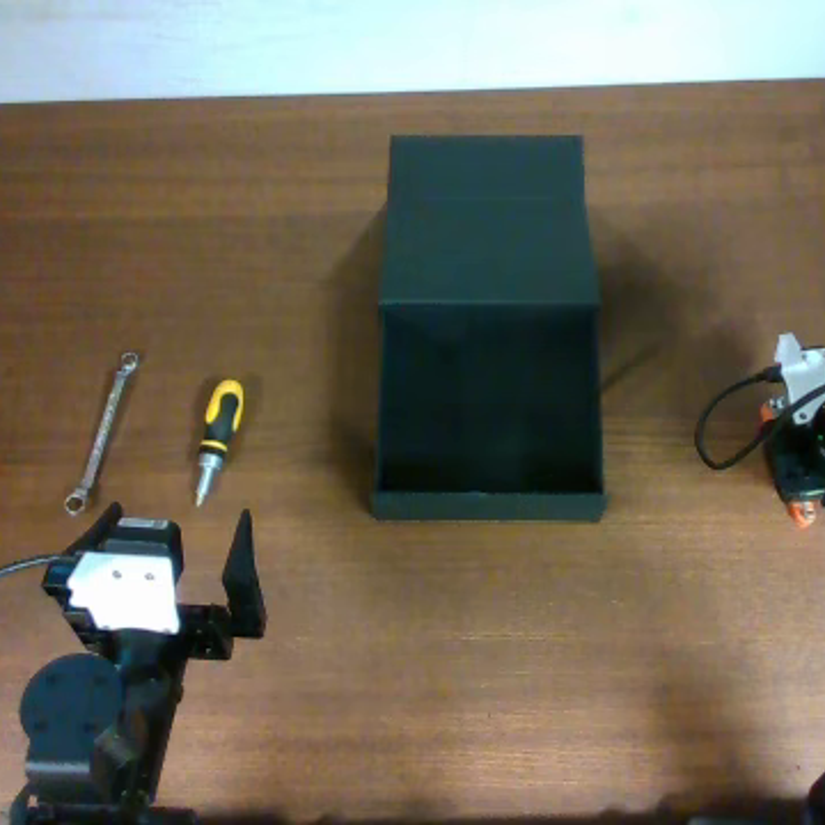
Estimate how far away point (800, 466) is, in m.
0.842
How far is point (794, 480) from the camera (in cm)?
83.8
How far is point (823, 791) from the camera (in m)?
0.716
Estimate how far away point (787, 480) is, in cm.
83.8
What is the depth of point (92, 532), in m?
0.735
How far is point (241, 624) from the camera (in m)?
0.729
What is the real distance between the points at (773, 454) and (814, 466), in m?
0.033
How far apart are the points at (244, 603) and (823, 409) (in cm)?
46.1
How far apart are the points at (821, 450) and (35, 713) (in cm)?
58.3
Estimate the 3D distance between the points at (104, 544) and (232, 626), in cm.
11.6
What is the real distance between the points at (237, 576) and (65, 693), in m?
0.145
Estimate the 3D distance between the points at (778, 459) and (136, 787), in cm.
53.6
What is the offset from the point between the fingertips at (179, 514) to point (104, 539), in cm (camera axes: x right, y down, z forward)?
-5.3, 1.8, -0.6
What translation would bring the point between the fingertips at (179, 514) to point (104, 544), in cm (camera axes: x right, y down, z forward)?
-5.3, 2.1, -0.7
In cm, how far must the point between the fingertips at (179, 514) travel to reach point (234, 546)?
6.7
